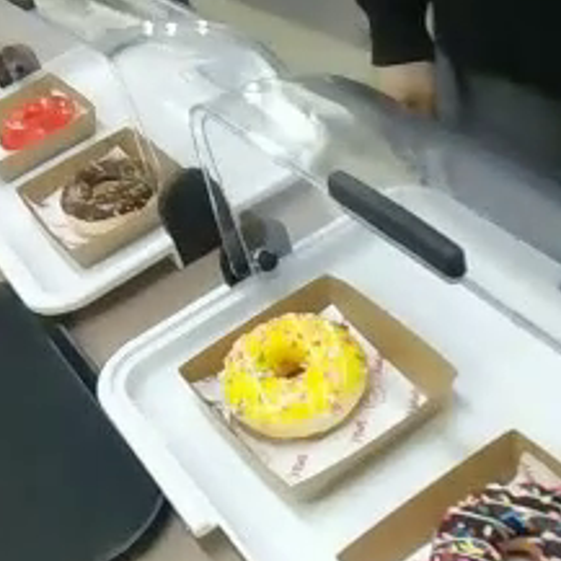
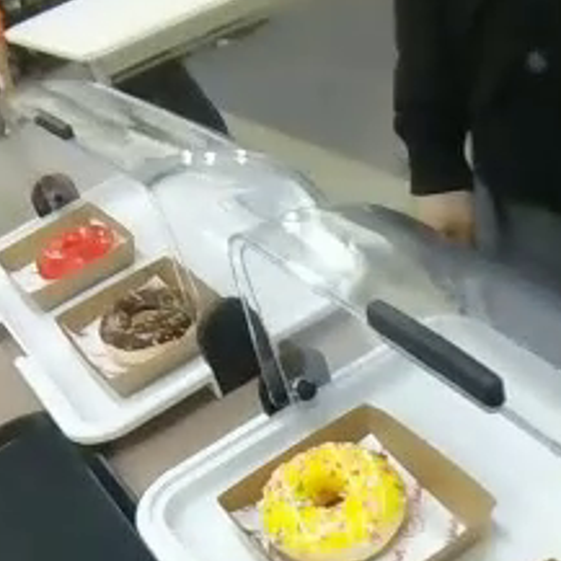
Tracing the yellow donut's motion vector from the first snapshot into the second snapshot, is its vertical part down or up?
down

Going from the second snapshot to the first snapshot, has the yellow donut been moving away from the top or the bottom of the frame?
the bottom

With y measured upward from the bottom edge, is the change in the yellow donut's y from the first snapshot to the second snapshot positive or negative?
negative

